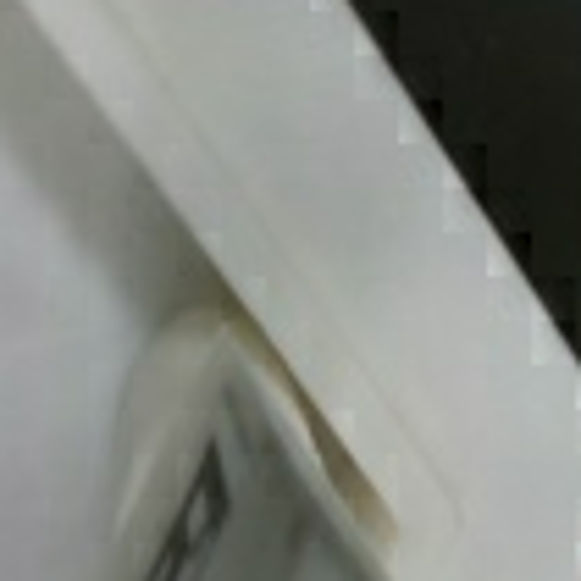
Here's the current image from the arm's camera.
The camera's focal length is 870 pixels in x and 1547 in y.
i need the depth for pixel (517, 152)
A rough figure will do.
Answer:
approximately 0.15 m
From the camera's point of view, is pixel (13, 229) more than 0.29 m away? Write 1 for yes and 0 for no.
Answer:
0
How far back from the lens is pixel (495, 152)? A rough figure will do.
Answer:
approximately 0.15 m
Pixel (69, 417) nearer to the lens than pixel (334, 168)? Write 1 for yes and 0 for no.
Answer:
0
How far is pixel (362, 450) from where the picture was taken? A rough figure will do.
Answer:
approximately 0.13 m
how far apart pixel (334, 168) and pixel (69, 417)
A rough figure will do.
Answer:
approximately 0.05 m
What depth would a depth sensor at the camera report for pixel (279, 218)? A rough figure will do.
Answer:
approximately 0.12 m
